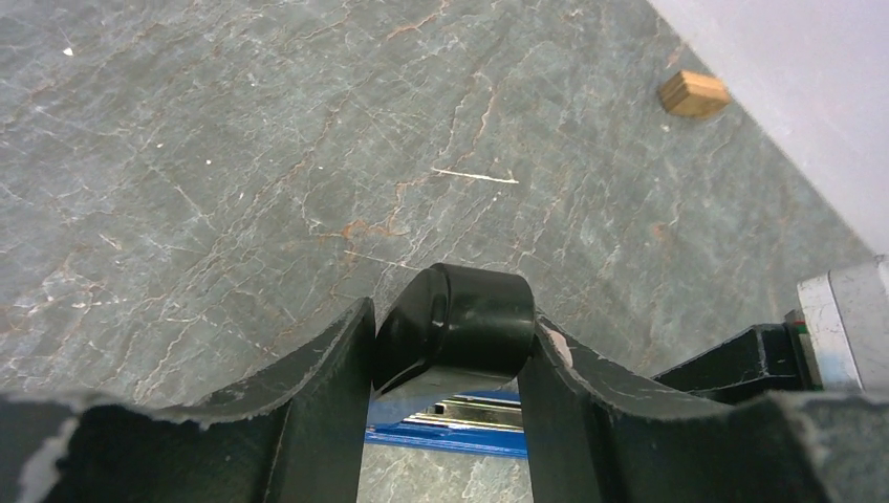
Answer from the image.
How much length does the wooden block have?
Options: 4.0 cm | 11.3 cm | 6.7 cm
6.7 cm
Am I right that the wooden block is wider than 2 cm?
Options: Yes | No
Yes
